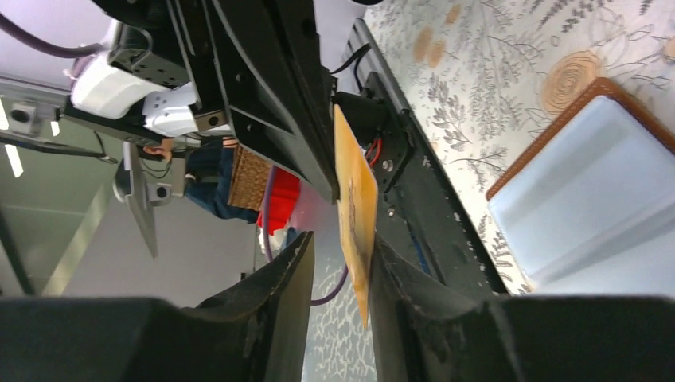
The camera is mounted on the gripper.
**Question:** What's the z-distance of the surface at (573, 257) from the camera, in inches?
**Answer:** Approximately 7.0 inches.

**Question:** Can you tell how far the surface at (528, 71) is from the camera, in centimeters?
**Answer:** I'd say 24.1 centimeters.

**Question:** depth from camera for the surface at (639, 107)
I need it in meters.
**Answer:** The surface at (639, 107) sits about 0.169 meters away.

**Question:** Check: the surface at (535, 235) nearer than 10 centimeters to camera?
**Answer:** No.

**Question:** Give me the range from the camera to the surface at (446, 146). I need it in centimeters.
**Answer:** It's roughly 32.0 centimeters from the lens.

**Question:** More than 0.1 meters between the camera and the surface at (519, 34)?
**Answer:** Yes.

